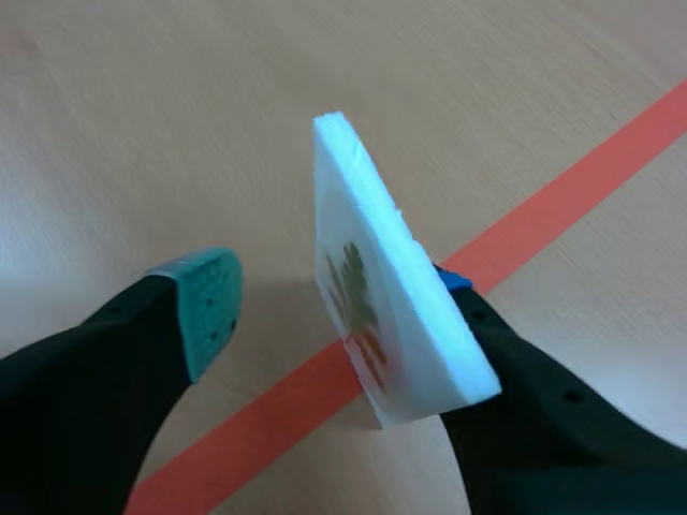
Measured from the camera, the spot at x=647, y=44 is 0.236 m away.
The camera is separated from the spot at x=363, y=445 by 0.146 m.
The distance between the lens and the spot at x=470, y=443 is 0.100 m.
The depth at the spot at x=495, y=445 is 0.087 m.
The camera is separated from the spot at x=91, y=191 by 0.182 m.
